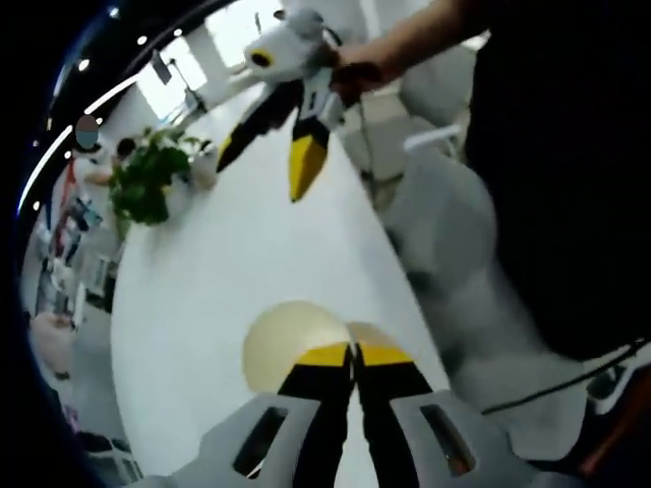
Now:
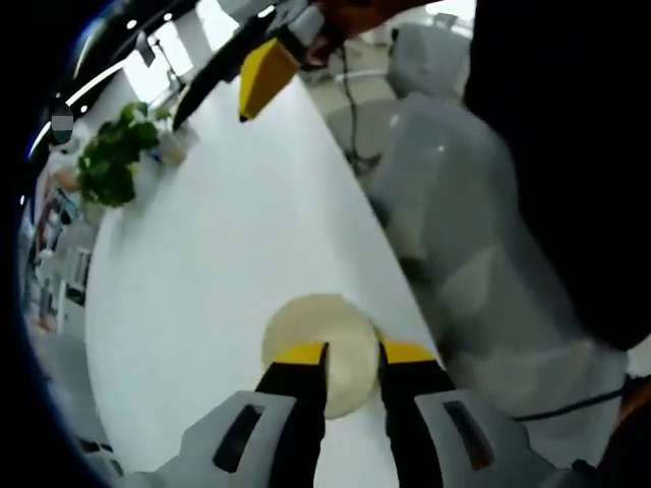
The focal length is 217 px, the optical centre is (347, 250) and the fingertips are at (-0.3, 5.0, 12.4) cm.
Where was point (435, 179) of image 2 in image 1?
[441, 214]
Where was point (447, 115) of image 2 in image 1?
[448, 169]
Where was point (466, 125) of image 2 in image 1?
[463, 181]
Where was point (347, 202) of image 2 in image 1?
[367, 233]
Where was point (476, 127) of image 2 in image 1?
[471, 183]
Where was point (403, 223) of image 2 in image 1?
[415, 245]
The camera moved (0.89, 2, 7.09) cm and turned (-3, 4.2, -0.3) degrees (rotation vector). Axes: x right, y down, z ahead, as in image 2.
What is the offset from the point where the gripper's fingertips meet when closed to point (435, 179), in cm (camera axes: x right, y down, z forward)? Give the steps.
Same point in image 1: (441, 214)
Lens distortion: too large to triangulate
Estimated depth: about 20.4 cm
Right of the camera: about 9.1 cm
Down from the camera: about -7.4 cm
Offset = (right, down, depth) - fingertips = (9.1, -7.4, 20.4) - (-0.3, 5.0, 12.4) = (9.4, -12.4, 8.0) cm
Between the fingers? no
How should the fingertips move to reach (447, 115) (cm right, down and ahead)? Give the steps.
Same point in image 1: (448, 169)
Lens distortion: too large to triangulate
Estimated depth: about 16.2 cm
Right of the camera: about 9.5 cm
Down from the camera: about -12.9 cm
Offset = (right, down, depth) - fingertips = (9.5, -12.9, 16.2) - (-0.3, 5.0, 12.4) = (9.8, -17.9, 3.8) cm
Between the fingers? no
